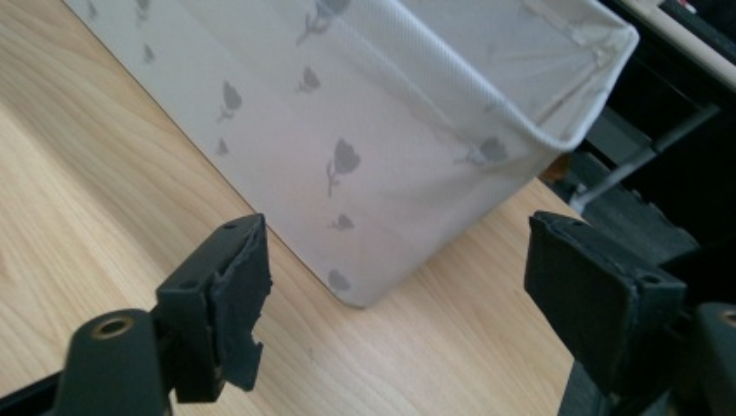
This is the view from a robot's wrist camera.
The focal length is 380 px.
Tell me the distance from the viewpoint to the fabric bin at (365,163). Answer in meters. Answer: 0.200 m
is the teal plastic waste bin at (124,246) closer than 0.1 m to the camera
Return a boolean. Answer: Not in view
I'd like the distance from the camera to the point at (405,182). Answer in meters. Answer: 0.192 m
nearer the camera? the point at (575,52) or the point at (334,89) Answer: The point at (334,89)
